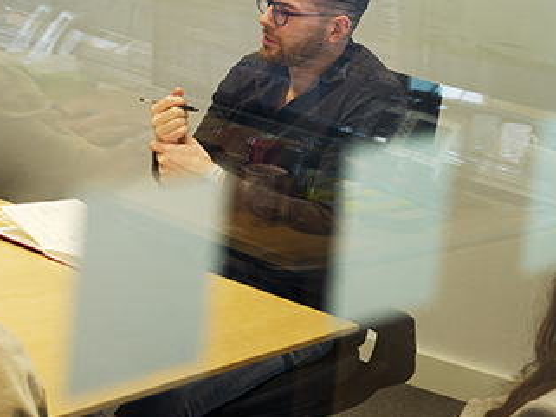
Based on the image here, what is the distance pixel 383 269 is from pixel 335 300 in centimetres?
11

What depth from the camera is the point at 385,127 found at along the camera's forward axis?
2.00m

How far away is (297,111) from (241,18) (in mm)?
208

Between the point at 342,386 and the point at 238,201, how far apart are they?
0.40 metres

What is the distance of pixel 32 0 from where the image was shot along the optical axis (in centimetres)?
191

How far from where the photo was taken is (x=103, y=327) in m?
1.64

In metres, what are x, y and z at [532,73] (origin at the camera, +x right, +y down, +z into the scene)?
(0.43, -0.23, 1.85)

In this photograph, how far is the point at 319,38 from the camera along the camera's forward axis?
1.99 m

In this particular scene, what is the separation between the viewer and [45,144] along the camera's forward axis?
190 centimetres

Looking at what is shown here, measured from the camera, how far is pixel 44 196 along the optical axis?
1826mm

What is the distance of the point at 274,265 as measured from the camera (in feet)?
6.67

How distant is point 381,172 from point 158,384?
616 millimetres

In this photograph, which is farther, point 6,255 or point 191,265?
point 191,265

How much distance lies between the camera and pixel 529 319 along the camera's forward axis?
1855 millimetres

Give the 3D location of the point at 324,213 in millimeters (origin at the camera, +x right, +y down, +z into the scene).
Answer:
(90, 9, 2096)

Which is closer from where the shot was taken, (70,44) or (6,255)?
(6,255)

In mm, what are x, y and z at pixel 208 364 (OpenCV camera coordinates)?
(-112, 250, 1718)

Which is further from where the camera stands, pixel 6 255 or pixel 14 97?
pixel 14 97

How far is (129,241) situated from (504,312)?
0.67m

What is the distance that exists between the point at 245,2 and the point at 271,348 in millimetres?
676

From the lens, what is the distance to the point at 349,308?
206 cm
